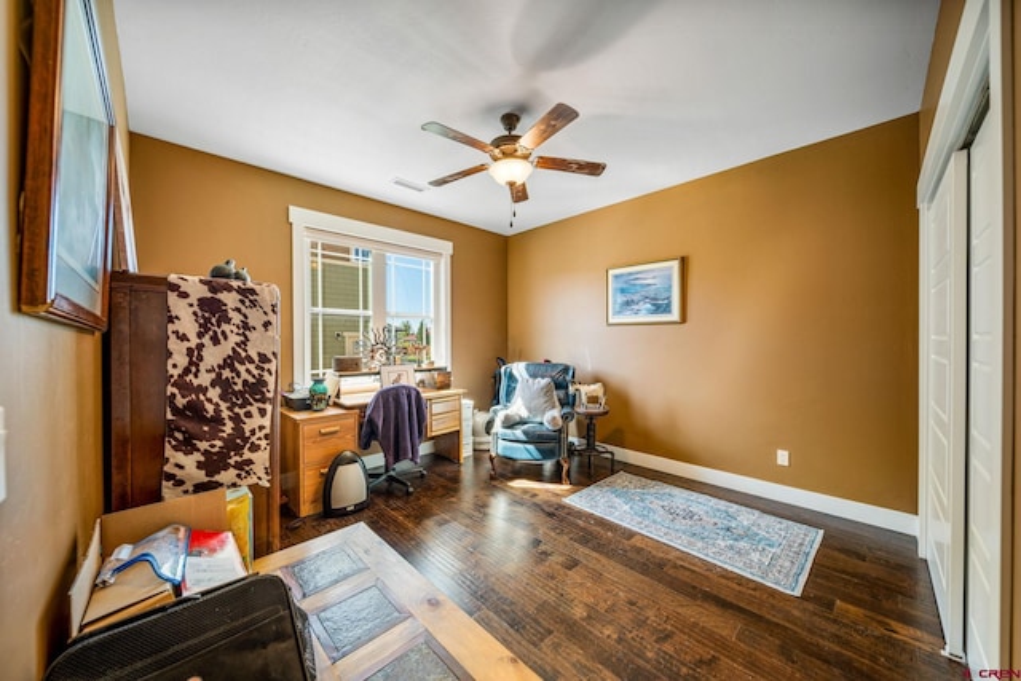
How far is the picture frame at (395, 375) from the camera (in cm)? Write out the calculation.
Endpoints: (379, 376), (415, 374)
True size ≈ 32.6 cm
Size in pixels = sqrt((415 - 379)^2 + (376 - 374)^2) = 36 px
Focal length ≈ 390 px
Distance = focal length * true size / size in pixels = 390 * 32.6 / 36 = 353.2 cm
